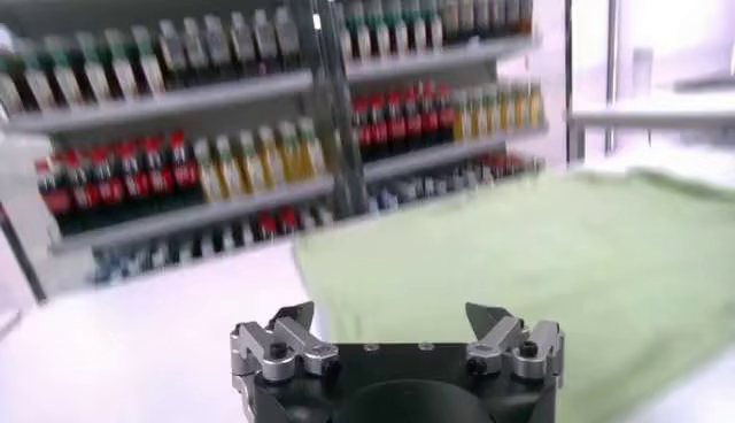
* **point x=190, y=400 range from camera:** 0.27 m
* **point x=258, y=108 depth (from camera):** 1.24 m
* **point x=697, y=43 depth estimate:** 2.62 m
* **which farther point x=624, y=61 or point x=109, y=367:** Point x=624, y=61
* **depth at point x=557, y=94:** 2.23 m
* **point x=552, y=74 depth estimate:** 2.13 m
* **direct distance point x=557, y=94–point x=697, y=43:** 1.34 m
